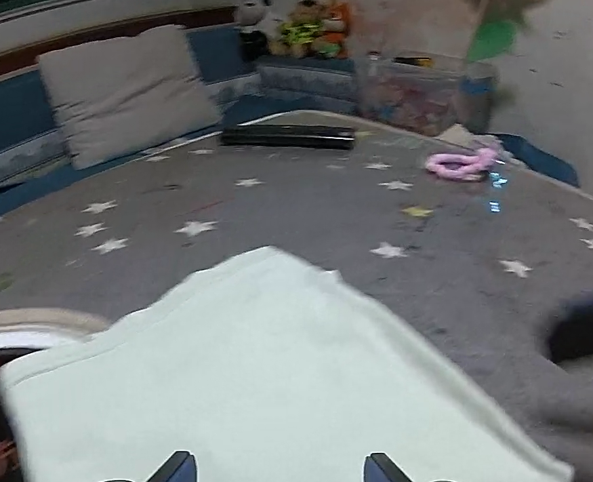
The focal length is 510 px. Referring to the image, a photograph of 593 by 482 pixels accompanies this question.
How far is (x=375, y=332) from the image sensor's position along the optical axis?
0.728 feet

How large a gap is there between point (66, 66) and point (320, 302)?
5.626ft

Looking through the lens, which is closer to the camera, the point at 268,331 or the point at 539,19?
the point at 268,331

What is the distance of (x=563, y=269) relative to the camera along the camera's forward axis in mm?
346

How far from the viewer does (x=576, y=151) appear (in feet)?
4.752

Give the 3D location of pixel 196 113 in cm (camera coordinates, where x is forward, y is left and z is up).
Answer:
(185.5, 36.9, 49.3)

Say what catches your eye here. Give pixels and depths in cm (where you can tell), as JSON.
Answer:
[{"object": "grey star-patterned mat", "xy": [251, 205], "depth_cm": 45.2}, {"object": "black remote", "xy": [288, 137], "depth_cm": 59.2}, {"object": "pink ring toy", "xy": [461, 164]}, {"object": "grey pillow", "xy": [125, 93], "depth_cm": 170.6}]

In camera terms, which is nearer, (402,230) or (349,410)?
(349,410)

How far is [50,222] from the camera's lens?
451mm

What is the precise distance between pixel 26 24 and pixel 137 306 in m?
2.392

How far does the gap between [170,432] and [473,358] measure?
0.552 feet

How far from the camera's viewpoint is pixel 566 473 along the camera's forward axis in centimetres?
16.5

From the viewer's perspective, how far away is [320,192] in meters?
0.470

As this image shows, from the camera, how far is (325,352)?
219 millimetres

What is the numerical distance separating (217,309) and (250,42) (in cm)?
207.7

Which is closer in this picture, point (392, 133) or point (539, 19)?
point (392, 133)

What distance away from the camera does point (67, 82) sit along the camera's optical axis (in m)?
1.599

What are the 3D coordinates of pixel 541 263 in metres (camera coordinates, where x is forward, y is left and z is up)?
(0.354, -0.187, -0.010)
